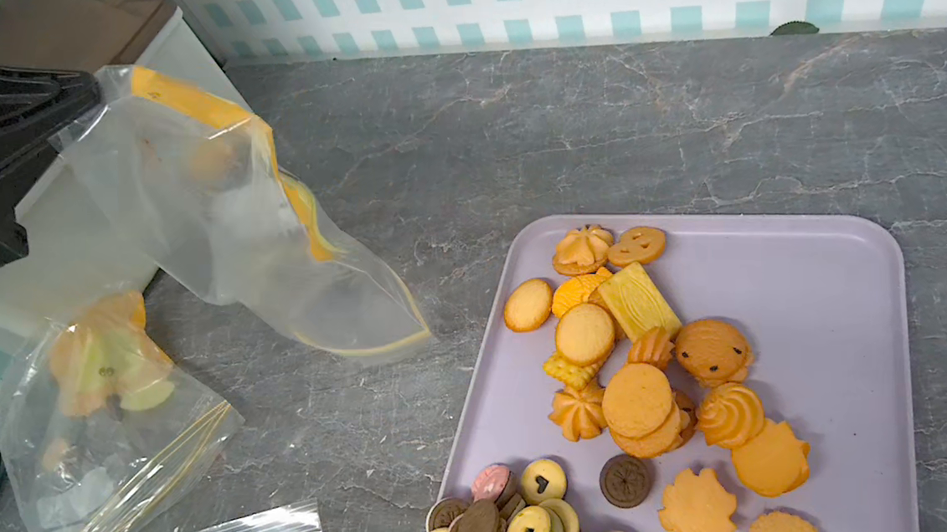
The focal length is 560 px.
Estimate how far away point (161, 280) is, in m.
0.58
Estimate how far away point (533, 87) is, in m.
0.56
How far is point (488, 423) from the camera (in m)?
0.40
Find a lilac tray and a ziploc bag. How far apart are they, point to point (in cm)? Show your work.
Lilac tray: pixel (800, 278), depth ~ 38.3 cm
Ziploc bag: pixel (113, 429), depth ~ 49.8 cm
Offset in the image plane ~ 56.4 cm
Depth offset = 49.8 - 38.3 = 11.5 cm
Total distance = sqrt(offset in the image plane**2 + depth offset**2) = sqrt(56.4**2 + 11.5**2) = 57.6 cm
